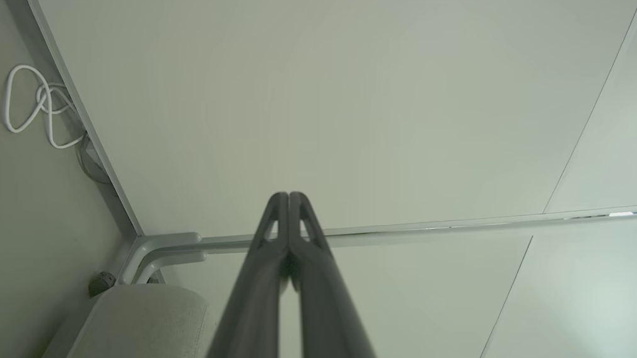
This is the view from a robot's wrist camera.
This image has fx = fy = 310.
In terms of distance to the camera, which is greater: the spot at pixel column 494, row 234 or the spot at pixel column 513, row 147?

The spot at pixel column 494, row 234 is the more distant one.

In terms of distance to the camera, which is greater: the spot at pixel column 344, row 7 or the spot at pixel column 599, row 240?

The spot at pixel column 599, row 240 is the more distant one.

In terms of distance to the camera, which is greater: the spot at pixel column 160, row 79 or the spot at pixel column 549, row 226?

The spot at pixel column 549, row 226 is the more distant one.

